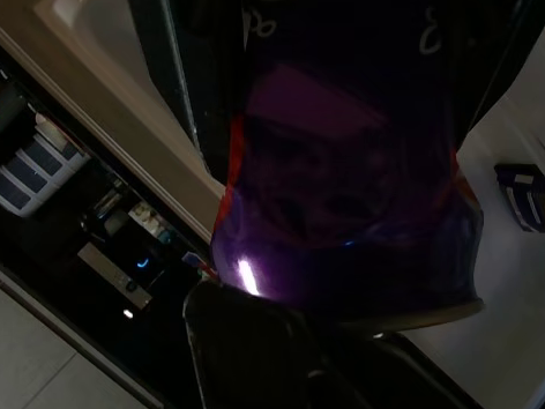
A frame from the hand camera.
Query: Taking depth into account, what's the distance between the spot at pixel (34, 79) and the spot at pixel (325, 205)? Roughly is fine. Say it as you would aloud.
Result: eleven inches
Query: Taking depth into account, what's the distance between the spot at pixel (513, 171) and the spot at pixel (209, 6)? Roughly is fine. Say it as you would aloud.
Result: fourteen inches
Query: Taking depth into account, what's the distance between the spot at pixel (179, 22) and the spot at pixel (348, 384)? Roughly is fine. Say it as you would aloud.
Result: two inches
Query: Please identify which of the spot at pixel (34, 79) and the spot at pixel (209, 6) is nearest the camera.
Result: the spot at pixel (209, 6)
Query: what depth is the spot at pixel (254, 113) at
Roughly is fine. Say it as you would aloud.
Result: three inches
Query: Depth to the spot at pixel (513, 171), please. Roughly is fine. Say it as you would aloud.
Result: fourteen inches
